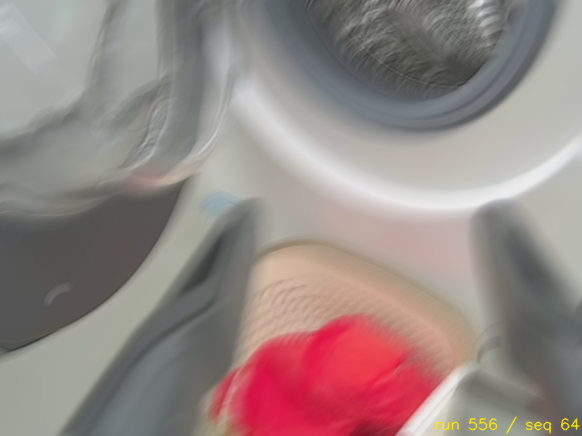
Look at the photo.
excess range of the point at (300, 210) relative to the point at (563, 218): 18.0 cm
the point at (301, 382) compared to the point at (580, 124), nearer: The point at (580, 124)
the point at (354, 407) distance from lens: 40.4 cm
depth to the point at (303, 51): 47.0 cm
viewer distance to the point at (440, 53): 43.0 cm
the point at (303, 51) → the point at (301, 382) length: 27.4 cm
